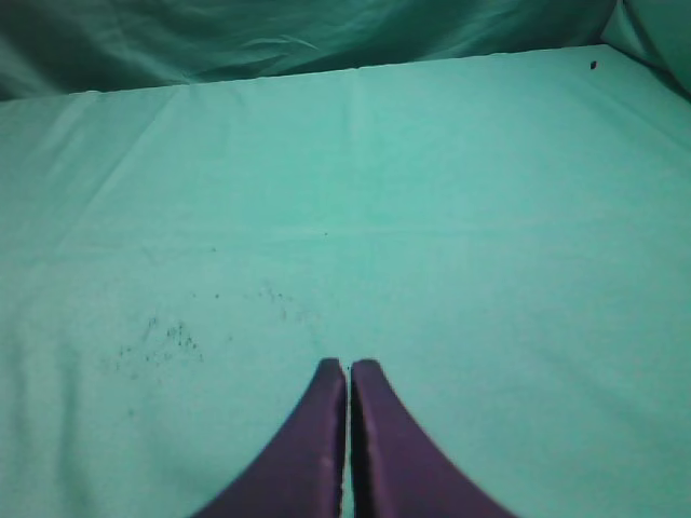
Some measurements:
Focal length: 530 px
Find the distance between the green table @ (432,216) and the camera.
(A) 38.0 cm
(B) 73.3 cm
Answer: A
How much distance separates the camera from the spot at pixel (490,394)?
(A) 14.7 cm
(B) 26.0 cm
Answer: B
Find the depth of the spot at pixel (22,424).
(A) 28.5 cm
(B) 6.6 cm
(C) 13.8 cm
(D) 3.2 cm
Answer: A
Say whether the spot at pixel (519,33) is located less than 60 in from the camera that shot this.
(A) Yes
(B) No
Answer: A
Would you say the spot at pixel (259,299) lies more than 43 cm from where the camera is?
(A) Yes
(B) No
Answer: B
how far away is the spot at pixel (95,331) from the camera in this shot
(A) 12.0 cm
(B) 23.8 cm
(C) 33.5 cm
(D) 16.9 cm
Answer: C
